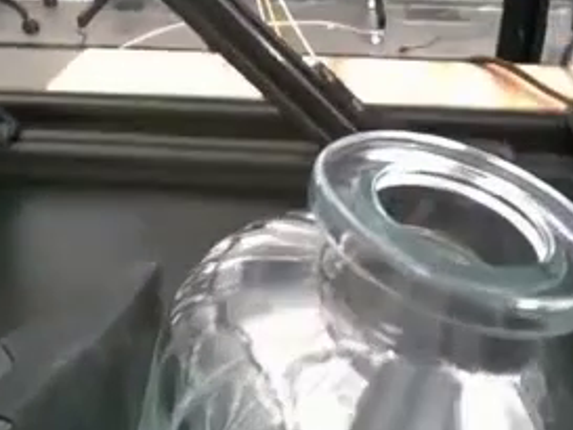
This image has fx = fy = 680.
The z-distance from the camera to point (569, 112) is 34.6 cm.
Of point (343, 108) and point (17, 1), the one in front from the camera's view is point (343, 108).
Between point (242, 206) and point (156, 347), the one lying at greater depth is point (242, 206).
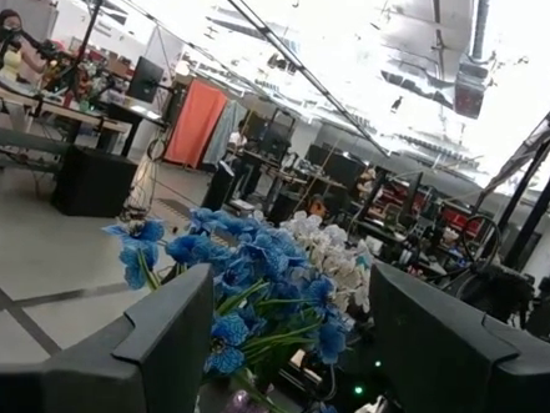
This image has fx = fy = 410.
The z-distance from the camera to point (447, 336) is 7.0 cm.
Of point (337, 85) and point (39, 237), the one in front from the camera's view is point (39, 237).
Between point (266, 151) and point (385, 399), the one lying at greater depth is point (266, 151).
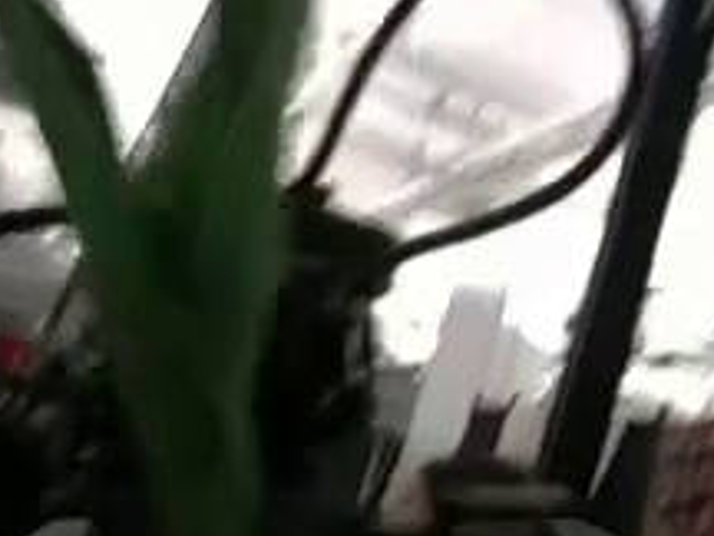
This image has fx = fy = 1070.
The z-distance from the camera to point (639, 216) is 77.8 cm.
Of point (497, 382) and point (484, 521), the one in front from the camera's view is point (484, 521).
Between point (669, 193) and point (679, 329), the one lying at greater depth is point (679, 329).
